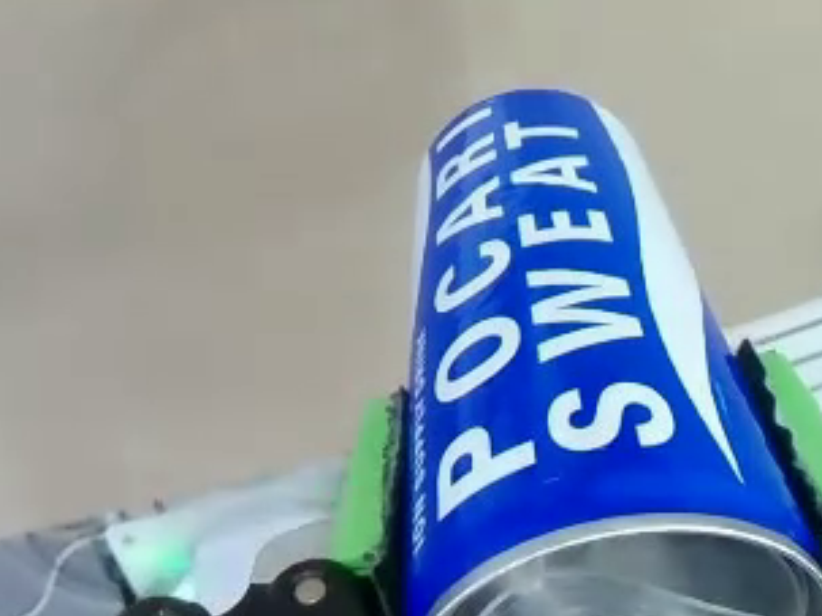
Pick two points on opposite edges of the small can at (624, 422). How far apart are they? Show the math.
Physical size ≈ 4.4 cm
Endpoints: (408, 431), (755, 417)
Size in pixels = √((755 - 408)² + (431 - 417)²) = 347 px
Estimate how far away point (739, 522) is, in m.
0.098
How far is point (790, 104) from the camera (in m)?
0.534
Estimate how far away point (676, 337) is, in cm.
12.6
